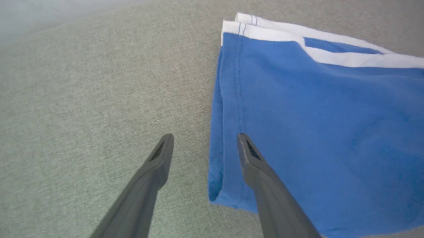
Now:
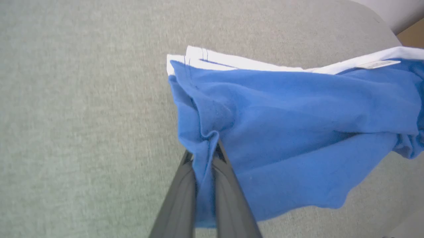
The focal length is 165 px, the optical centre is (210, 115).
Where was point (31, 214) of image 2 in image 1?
out of view
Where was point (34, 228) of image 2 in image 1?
out of view
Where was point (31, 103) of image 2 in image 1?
out of view
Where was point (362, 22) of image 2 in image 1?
out of view
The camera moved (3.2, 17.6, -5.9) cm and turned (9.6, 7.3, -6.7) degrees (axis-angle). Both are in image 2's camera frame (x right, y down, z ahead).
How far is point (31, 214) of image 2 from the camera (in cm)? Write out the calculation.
Same point in image 1: out of view, so can't triangulate
Depth ≈ 10.6 cm
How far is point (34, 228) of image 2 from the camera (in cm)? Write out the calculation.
Same point in image 1: out of view, so can't triangulate
Depth ≈ 10.5 cm
